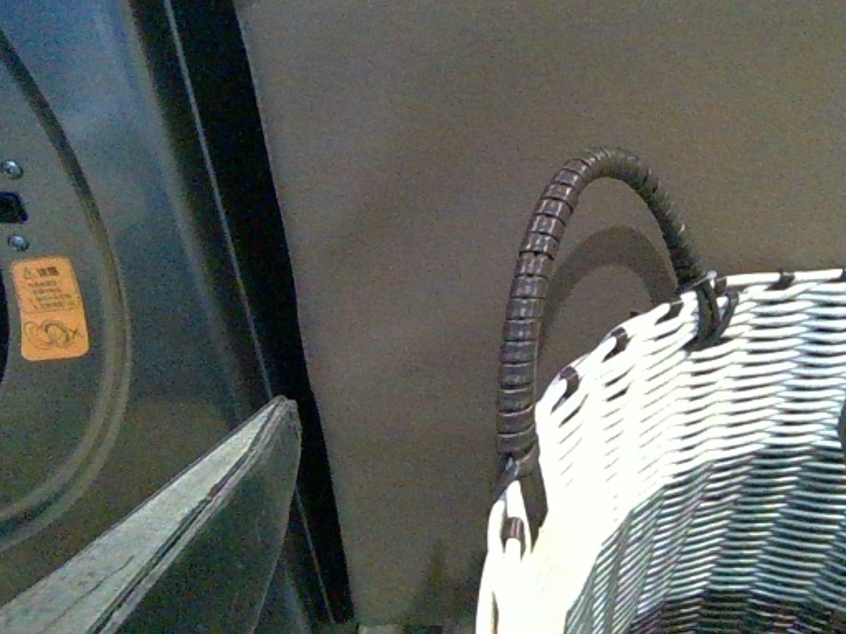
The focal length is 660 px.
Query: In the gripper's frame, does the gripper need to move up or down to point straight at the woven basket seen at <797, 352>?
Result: Down.
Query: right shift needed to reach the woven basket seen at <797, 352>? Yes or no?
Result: Yes.
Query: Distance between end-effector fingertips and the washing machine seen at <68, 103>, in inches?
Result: 10.3in.
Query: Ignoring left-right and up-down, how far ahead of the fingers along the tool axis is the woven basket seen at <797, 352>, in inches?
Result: 7.4in.
